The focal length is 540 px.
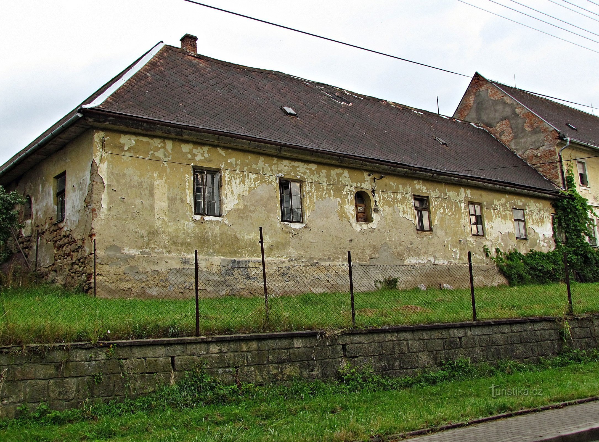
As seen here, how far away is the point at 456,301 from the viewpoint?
12.0m

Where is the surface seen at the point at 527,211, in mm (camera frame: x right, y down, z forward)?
(8613, -370, 20219)

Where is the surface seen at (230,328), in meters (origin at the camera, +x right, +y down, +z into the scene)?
(-0.96, 1.49, 7.46)

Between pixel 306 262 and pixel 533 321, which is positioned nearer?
pixel 533 321

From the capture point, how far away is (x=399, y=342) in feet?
27.6

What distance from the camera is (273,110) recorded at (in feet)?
51.2

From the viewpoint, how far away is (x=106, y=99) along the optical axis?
11.7m

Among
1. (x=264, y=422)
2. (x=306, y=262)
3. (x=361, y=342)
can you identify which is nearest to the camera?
(x=264, y=422)

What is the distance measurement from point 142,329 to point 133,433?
1464mm

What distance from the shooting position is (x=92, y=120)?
11.0 m

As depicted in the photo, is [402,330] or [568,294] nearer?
[402,330]

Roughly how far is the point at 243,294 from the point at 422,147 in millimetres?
9457

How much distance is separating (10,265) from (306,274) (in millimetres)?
7946

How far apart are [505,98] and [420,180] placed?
34.4 ft

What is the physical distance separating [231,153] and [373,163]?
14.5ft

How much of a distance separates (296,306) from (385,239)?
7.31 metres

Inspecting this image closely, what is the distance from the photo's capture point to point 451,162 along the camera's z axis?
18.6 metres

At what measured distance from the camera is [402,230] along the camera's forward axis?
52.8 feet

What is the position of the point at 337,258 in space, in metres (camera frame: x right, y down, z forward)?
(1.03, 1.00, 14.51)

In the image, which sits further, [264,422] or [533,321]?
[533,321]

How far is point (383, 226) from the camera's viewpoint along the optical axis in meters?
15.6

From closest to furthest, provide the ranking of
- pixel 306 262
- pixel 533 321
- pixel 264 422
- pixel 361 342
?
pixel 264 422 < pixel 361 342 < pixel 533 321 < pixel 306 262

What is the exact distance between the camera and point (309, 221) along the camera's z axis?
14.1m
